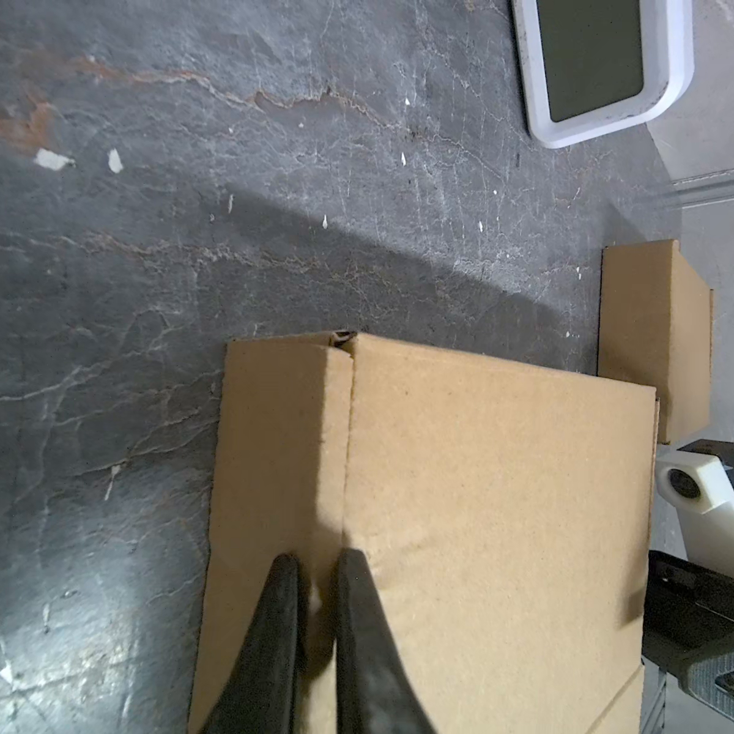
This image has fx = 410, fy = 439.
Is the paper box near <493, 508> beyond where the jaws end up after a 2 inches advance along their pointing direction? No
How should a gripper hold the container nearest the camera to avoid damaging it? Grip it gently but securely, since squeezing too hard could crush its sides.
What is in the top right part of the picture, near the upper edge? It is a white-framed object with rounded corners and a dark greenish panel.
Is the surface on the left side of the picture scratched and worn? Yes, it is.
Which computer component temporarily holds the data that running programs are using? RAM
The paper box near <493, 508> on the left side of the tool? No
